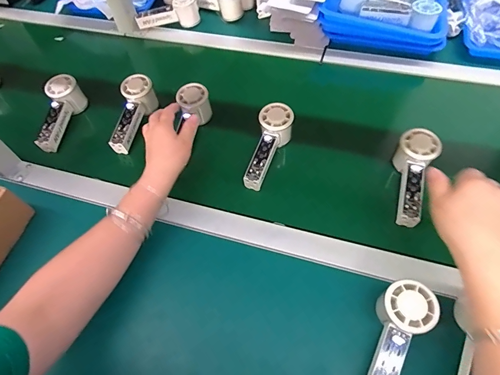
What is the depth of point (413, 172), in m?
0.479
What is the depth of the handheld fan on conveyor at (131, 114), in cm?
60.5
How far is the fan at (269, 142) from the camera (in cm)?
55.7
